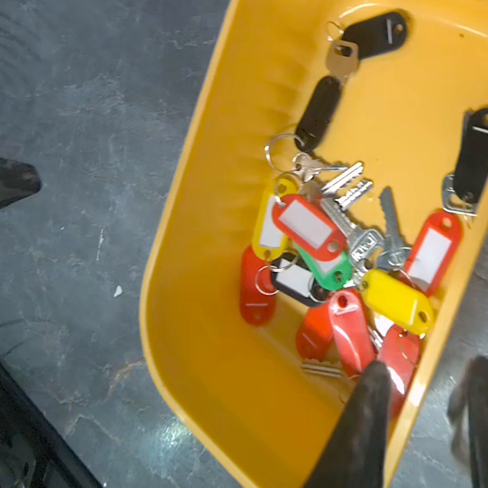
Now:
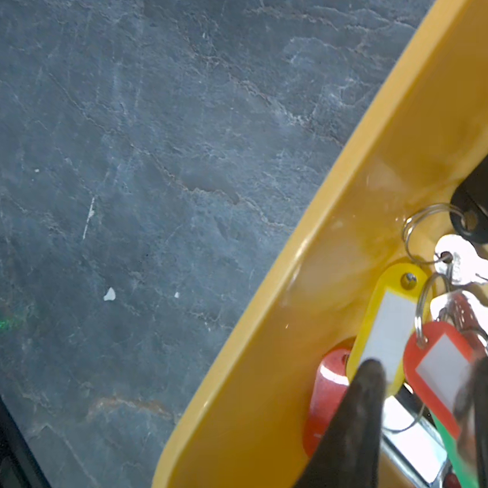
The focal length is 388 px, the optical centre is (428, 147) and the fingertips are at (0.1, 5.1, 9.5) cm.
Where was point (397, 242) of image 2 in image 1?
[270, 166]
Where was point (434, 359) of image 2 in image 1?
[293, 215]
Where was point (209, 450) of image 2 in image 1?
[168, 287]
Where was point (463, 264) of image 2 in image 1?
[307, 167]
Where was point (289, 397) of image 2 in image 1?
[227, 277]
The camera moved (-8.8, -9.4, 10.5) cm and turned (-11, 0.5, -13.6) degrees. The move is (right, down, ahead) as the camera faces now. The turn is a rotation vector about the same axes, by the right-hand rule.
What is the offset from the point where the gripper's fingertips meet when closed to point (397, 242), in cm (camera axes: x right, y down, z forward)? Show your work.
In image 1: (270, 166)
Lens distortion: small
With the camera's turn undone = (270, 166) rotated by (11, -0.5, 13.6) degrees = (272, 53)
Parallax in y = 53 - 242 = -189 px
Pixels from centre = 53 - 147 = -94 px
Depth = (focal length * move down - pixels from centre * move ahead) / parallax = (388 * (-9.4) - (-94) * 10.5) / (-189) = (-3647.2 - (-987)) / (-189) = -2660.2 / (-189) = 14.1 cm
Right of the camera ≈ -1.1 cm
Down from the camera ≈ 3.2 cm
Offset = (right, down, depth) - fingertips = (-1.1, 3.2, 14.1) - (0.1, 5.1, 9.5) = (-1.2, -1.9, 4.6) cm
Would closing now pinch that exact spot? no
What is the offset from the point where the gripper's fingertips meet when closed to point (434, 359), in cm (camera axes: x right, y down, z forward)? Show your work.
In image 1: (293, 215)
Lens distortion: small
With the camera's turn undone = (293, 215) rotated by (11, -0.5, 13.6) degrees = (287, 107)
Parallax in y = 107 - 359 = -252 px
Pixels from centre = 107 - 147 = -40 px
Depth = (focal length * move down - pixels from centre * move ahead) / parallax = (388 * (-9.4) - (-40) * 10.5) / (-252) = (-3647.2 - (-420)) / (-252) = -3227.2 / (-252) = 12.8 cm
Right of the camera ≈ 0.2 cm
Down from the camera ≈ 6.5 cm
Offset = (right, down, depth) - fingertips = (0.2, 6.5, 12.8) - (0.1, 5.1, 9.5) = (0.1, 1.4, 3.3) cm
Would closing now pinch that exact spot? no
